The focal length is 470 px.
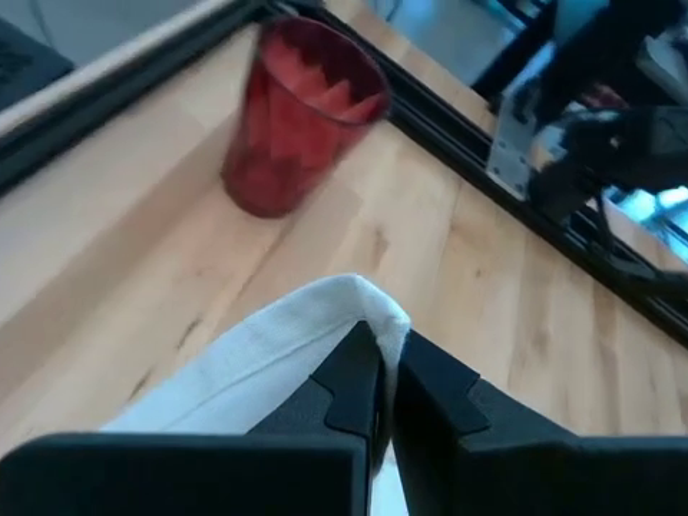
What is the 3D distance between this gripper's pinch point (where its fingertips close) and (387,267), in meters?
0.266

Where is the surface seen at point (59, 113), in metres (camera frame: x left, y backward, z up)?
(0.180, -0.289, 0.091)

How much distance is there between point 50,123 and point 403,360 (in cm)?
29.7

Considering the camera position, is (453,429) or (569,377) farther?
(569,377)

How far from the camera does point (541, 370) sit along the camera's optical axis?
401 mm

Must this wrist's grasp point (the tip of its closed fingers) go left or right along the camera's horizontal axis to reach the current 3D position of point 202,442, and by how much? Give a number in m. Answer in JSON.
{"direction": "left", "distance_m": 0.019}

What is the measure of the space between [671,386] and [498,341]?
24.7 cm

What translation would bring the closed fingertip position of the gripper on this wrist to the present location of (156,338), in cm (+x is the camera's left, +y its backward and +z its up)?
(11.4, -14.9, -2.5)

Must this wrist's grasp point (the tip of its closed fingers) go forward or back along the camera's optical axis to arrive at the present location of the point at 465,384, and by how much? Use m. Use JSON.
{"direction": "back", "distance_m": 0.037}

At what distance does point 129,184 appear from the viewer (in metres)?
0.301

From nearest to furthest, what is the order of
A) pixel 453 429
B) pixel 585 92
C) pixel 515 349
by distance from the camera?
pixel 453 429, pixel 515 349, pixel 585 92

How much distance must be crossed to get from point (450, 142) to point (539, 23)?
2.303ft

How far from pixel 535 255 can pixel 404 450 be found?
1.463 feet

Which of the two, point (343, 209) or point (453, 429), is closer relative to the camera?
point (453, 429)

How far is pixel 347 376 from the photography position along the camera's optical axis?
7.6 centimetres

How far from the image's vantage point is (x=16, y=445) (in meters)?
0.206

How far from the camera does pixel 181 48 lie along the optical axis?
14.73 inches

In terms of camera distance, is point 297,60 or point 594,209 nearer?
point 297,60

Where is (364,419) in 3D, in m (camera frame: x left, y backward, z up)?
(-0.003, -0.062, -0.022)

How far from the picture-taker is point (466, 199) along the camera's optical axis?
0.477 metres

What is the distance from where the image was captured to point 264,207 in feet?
1.074

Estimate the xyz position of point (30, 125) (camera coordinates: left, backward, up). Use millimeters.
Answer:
(189, -275, 80)

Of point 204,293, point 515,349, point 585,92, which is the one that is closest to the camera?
point 204,293

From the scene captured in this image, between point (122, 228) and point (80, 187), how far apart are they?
37 mm

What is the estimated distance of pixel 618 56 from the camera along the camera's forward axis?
2.208 feet

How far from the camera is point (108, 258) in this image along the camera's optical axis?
26.9 centimetres

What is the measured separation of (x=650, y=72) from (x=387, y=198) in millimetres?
516
